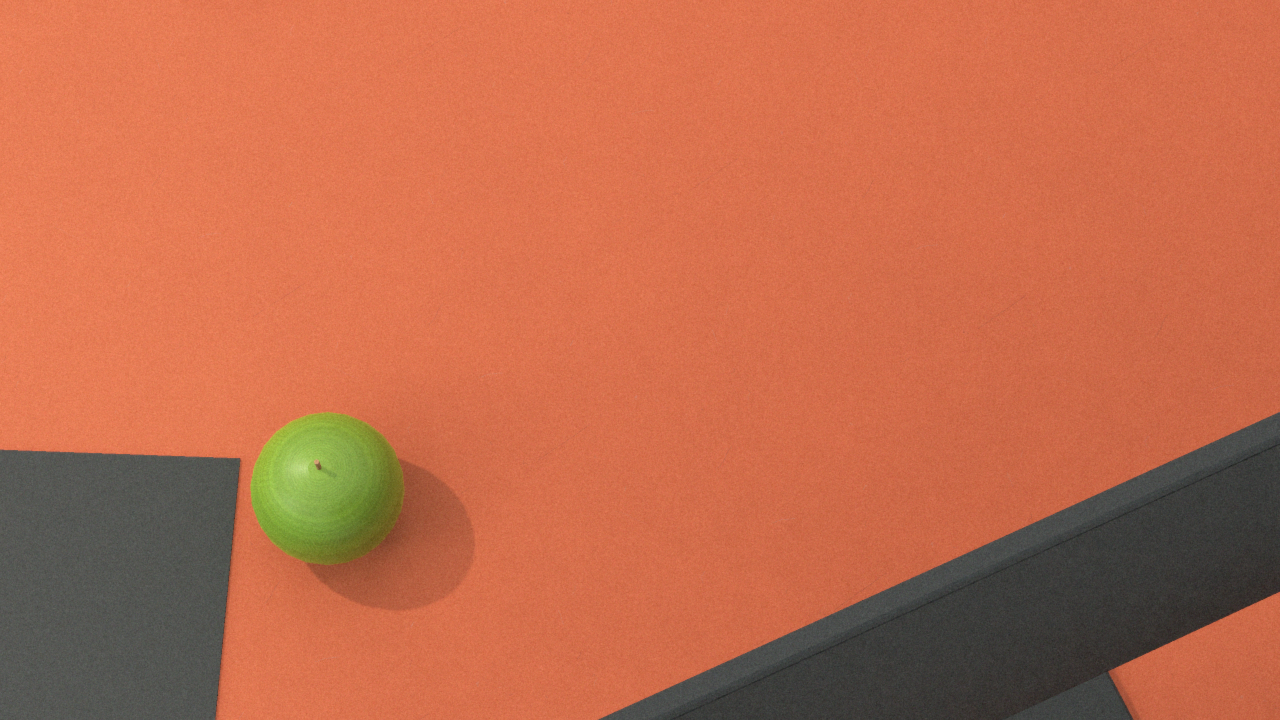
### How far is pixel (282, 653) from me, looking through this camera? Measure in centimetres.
127 cm

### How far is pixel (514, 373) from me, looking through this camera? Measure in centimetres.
132 cm

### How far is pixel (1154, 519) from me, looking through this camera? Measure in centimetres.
84 cm

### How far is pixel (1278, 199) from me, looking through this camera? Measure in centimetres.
136 cm

